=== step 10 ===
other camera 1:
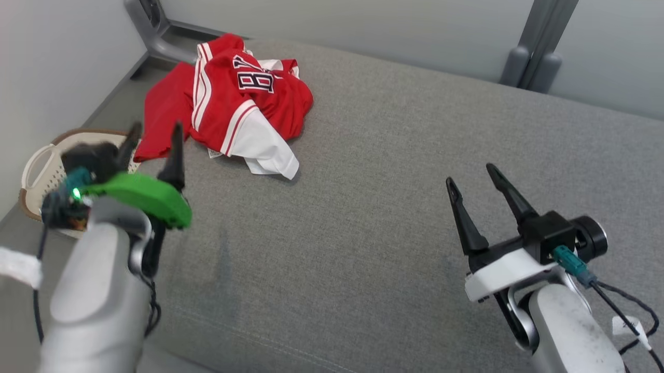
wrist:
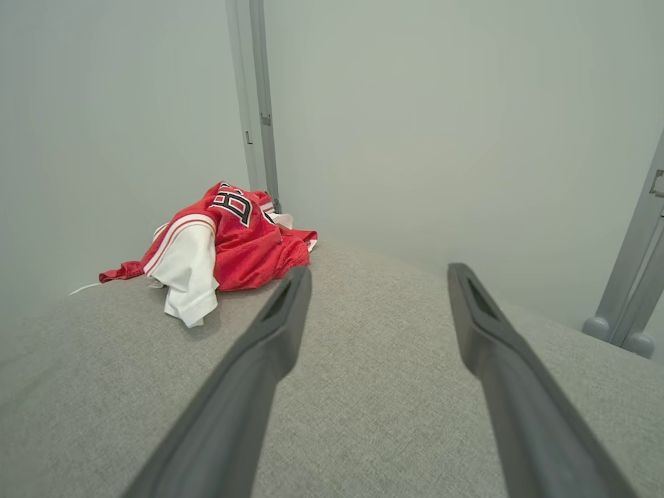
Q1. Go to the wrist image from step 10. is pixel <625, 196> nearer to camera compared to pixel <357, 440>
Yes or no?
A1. No.

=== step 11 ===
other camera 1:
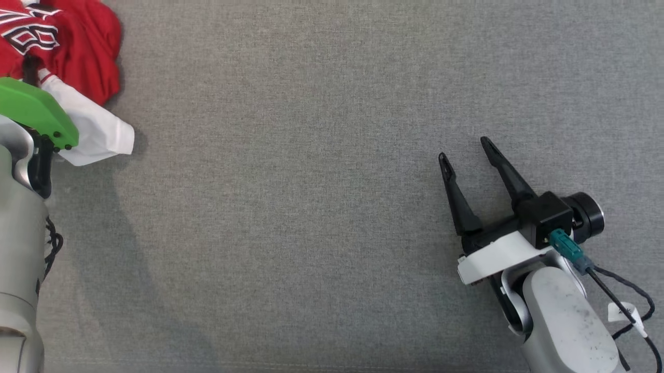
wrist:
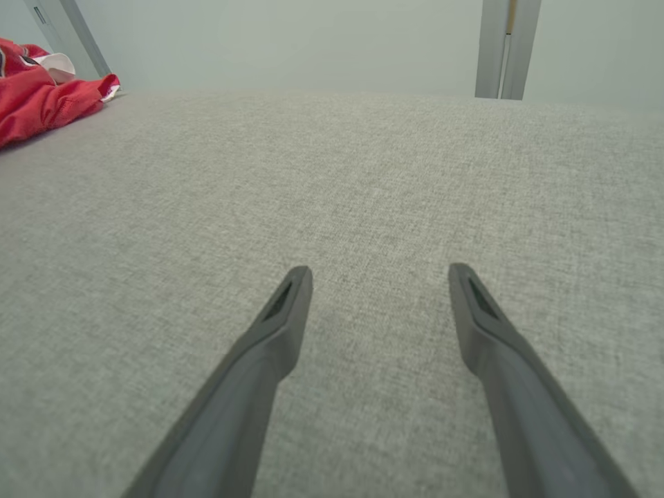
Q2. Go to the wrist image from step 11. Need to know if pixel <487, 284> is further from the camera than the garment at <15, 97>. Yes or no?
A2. No.

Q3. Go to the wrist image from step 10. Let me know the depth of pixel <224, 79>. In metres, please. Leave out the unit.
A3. 0.948

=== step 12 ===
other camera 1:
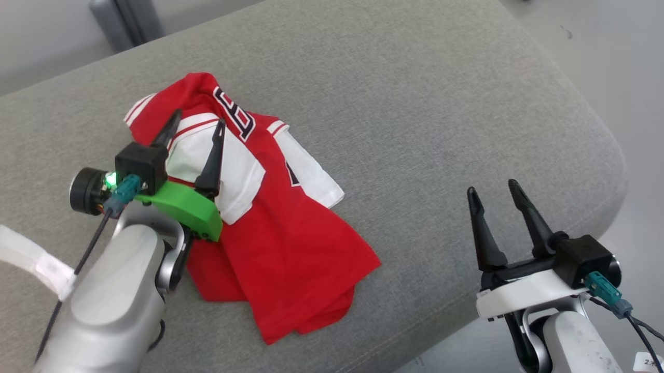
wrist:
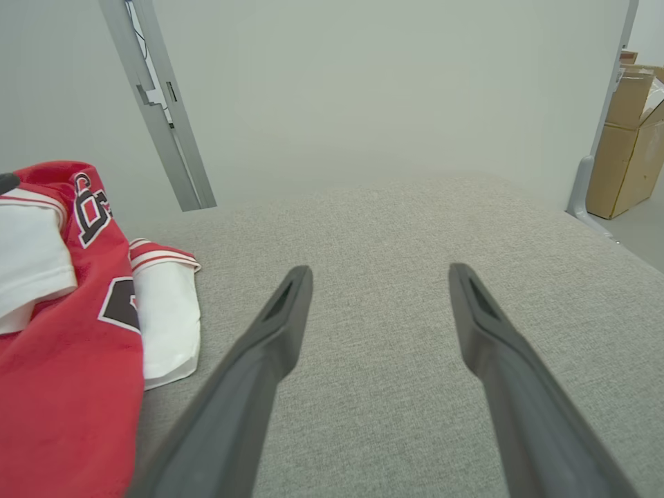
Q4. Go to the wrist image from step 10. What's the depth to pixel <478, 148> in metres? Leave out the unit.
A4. 0.630

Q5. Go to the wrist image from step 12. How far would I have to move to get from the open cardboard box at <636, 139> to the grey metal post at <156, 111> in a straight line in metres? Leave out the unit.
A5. 1.212

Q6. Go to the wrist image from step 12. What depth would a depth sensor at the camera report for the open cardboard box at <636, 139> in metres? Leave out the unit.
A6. 0.857

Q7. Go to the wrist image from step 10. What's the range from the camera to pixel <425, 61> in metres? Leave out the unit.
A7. 0.658

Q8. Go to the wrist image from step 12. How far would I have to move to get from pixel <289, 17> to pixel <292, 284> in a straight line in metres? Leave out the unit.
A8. 0.688

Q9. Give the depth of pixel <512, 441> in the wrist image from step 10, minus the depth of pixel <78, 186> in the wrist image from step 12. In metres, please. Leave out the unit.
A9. -0.236

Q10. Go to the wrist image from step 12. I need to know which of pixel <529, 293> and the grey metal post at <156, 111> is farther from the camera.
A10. grey metal post at <156, 111>

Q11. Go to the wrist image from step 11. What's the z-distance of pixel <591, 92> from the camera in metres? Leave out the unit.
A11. 0.452

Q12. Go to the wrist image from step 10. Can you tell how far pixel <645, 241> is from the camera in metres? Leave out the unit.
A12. 0.475

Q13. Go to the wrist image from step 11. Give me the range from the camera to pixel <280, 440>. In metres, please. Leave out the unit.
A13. 0.092

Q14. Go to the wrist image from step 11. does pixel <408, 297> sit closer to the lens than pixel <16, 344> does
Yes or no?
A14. Yes.

